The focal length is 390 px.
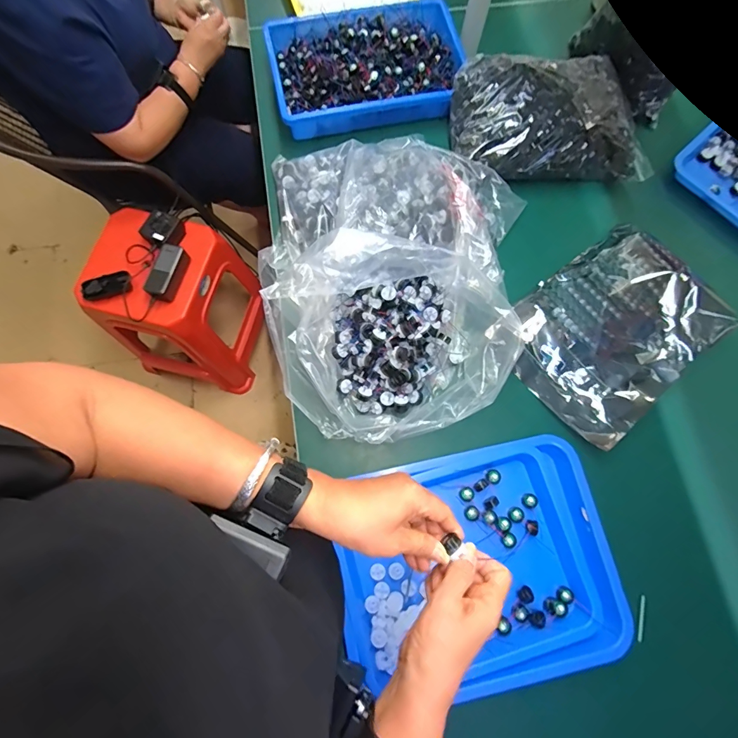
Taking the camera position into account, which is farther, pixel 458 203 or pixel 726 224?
pixel 726 224

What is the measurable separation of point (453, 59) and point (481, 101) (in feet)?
0.527

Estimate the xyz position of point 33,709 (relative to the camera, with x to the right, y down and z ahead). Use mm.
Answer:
(-119, 121, 138)

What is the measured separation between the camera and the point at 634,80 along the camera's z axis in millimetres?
743

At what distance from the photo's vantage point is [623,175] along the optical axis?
2.379 feet

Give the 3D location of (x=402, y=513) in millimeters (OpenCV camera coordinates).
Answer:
(27, 119, 320)

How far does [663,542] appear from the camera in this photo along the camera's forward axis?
0.595 meters

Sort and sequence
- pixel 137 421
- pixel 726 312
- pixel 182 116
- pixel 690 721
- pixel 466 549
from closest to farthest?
pixel 137 421 → pixel 466 549 → pixel 690 721 → pixel 726 312 → pixel 182 116

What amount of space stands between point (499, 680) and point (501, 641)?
44mm

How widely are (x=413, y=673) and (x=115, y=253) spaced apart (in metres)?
1.088

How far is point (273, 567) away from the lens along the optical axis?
289mm

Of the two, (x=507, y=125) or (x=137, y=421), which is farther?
(x=507, y=125)

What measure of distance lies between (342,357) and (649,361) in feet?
1.618

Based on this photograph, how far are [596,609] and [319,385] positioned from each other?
0.491 meters

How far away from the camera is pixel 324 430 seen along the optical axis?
57.8cm

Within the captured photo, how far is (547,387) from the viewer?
63.7 centimetres

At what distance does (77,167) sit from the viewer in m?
0.903

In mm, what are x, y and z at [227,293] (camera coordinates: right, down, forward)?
(-527, -283, 1455)

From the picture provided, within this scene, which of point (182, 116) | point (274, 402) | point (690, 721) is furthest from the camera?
point (274, 402)

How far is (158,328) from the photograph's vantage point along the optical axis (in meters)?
0.963

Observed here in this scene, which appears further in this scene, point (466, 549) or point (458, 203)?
point (458, 203)

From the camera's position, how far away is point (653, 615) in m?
0.559

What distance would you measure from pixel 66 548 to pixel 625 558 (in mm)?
723
